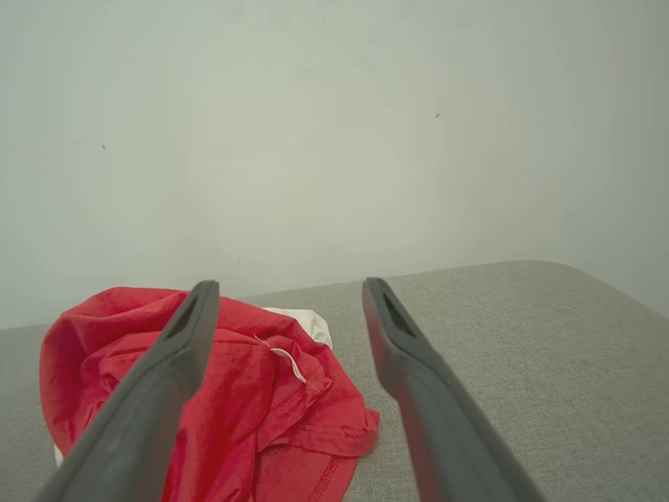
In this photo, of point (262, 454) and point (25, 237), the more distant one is point (25, 237).
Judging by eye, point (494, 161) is 0.633 m from the camera.
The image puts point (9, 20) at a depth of 0.515 m.
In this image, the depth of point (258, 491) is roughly 0.222 m.
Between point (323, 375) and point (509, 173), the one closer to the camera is point (323, 375).
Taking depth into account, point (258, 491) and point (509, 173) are 0.615 m apart.
